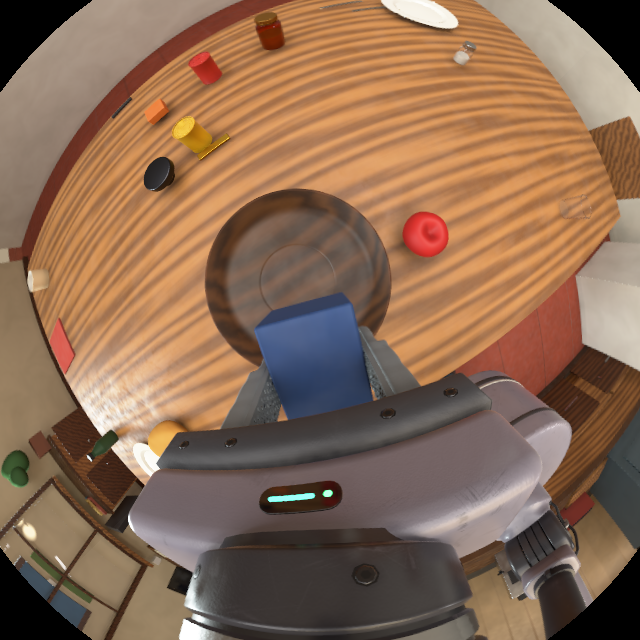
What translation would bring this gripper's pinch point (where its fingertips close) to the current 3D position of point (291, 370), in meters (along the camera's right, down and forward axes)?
(-0.017, 0.005, -0.047)

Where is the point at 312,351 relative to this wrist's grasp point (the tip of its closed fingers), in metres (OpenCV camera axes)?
(-0.004, -0.007, -0.050)

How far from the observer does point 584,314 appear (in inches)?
45.36

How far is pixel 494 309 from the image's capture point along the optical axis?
477 mm

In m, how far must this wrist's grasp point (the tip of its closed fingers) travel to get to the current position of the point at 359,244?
0.315

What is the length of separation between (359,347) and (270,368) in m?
0.054

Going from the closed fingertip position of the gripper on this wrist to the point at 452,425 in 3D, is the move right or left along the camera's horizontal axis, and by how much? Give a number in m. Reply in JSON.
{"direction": "right", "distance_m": 0.034}

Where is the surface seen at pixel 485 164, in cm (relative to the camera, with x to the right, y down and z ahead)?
(40.9, -38.4, 39.3)

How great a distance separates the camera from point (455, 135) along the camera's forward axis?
15.04 inches

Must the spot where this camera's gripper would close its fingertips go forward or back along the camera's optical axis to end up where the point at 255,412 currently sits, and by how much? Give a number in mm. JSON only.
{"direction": "back", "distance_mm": 81}

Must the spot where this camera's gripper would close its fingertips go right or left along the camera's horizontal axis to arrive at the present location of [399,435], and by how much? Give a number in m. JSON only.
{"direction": "right", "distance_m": 0.021}

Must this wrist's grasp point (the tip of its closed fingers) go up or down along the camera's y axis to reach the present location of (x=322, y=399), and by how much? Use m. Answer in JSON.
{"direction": "down", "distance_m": 0.025}

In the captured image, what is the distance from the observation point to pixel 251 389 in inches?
4.80

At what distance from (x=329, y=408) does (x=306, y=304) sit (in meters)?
0.071

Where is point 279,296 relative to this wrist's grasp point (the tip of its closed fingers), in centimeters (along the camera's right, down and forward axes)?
(-8.4, -7.4, 30.3)

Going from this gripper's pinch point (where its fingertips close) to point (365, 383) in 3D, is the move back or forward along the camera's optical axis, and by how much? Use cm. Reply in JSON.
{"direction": "back", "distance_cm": 4.5}

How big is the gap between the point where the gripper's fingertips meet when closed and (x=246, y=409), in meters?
0.090

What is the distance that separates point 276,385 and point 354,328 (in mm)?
58

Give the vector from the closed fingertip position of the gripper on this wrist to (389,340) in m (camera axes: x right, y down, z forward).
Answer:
(0.154, 0.020, 0.322)

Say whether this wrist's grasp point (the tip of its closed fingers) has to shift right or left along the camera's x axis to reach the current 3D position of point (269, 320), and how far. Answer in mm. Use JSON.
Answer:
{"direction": "left", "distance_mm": 30}
